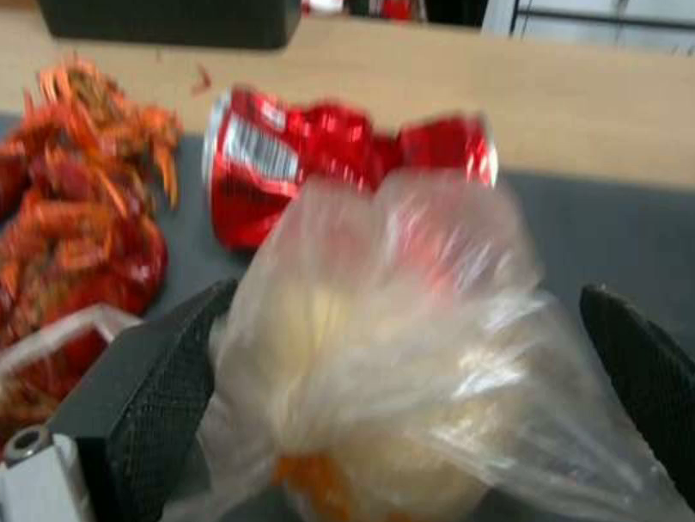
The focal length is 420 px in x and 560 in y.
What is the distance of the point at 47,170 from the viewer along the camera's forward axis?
7.81 inches

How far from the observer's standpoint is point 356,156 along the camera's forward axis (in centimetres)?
18.9

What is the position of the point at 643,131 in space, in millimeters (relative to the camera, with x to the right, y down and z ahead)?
(215, -71, 290)

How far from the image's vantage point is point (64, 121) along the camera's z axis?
21.3cm

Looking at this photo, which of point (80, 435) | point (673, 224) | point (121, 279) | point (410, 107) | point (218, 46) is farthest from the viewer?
point (218, 46)

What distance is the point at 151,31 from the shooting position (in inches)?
15.29

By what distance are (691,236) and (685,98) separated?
17.0 cm

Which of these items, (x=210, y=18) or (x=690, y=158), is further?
(x=210, y=18)

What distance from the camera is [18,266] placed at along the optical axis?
0.520 ft

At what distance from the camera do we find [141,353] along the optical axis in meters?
0.088

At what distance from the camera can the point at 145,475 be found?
79 millimetres

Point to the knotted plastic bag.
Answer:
(405, 358)

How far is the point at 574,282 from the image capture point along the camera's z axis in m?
0.192

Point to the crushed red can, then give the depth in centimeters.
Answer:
(328, 162), 18.7 centimeters

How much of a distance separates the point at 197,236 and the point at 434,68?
0.244 metres

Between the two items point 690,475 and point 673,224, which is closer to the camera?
point 690,475

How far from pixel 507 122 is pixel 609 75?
13.7 centimetres

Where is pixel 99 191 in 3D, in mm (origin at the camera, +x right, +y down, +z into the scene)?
(-110, -23, 192)

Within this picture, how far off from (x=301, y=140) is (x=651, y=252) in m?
0.181
